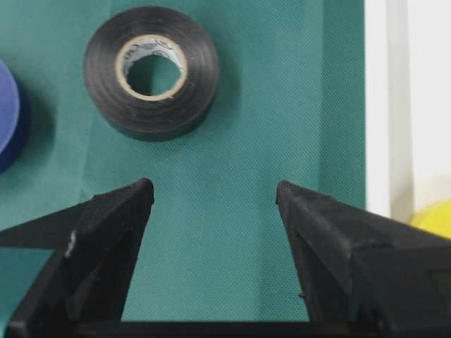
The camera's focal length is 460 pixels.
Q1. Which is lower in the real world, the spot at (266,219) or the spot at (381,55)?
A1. spot at (266,219)

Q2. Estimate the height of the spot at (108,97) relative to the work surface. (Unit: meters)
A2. 0.019

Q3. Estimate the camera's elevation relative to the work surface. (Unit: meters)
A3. 0.241

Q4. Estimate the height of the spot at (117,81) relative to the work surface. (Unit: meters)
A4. 0.019

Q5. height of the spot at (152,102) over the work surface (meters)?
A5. 0.019

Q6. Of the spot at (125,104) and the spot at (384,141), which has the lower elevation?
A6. spot at (125,104)

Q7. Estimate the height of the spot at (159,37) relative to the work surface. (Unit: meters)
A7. 0.018

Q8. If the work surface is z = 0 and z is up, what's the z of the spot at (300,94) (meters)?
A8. 0.000

